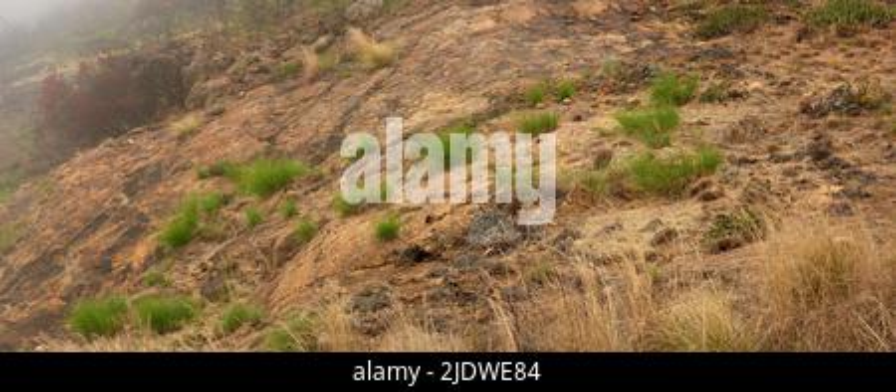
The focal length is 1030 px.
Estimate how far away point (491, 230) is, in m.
6.789
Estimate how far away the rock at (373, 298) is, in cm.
594.9
